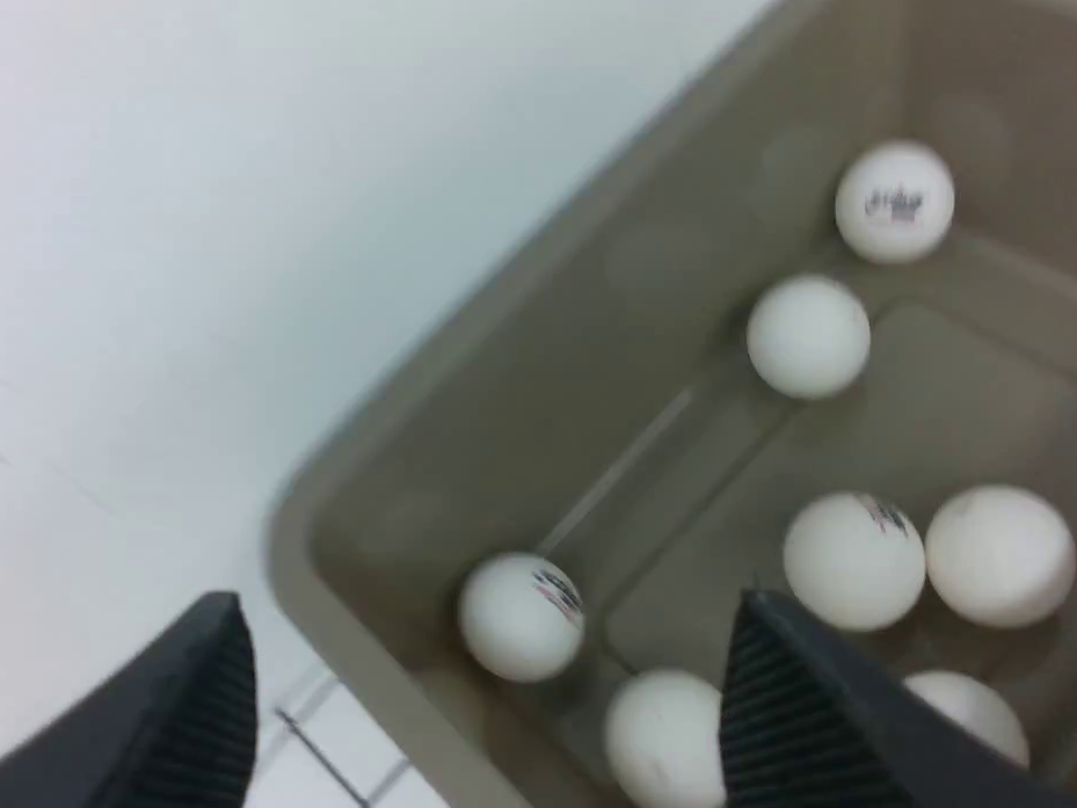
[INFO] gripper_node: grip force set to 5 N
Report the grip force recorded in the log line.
The grip force was set to 5 N.
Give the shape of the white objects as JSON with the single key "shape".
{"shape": "sphere"}
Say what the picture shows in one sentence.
The picture shows several white balls lying in a grayish-brown bin, with two dark gripper fingers at the bottom edge.
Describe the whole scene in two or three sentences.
A grayish-brown open container sits on a white surface, holding several white balls, some with small dark printed markings. Two dark, blurry gripper fingers reach in from the bottom of the view.
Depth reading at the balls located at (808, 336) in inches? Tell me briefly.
Maybe 13.8 inches.
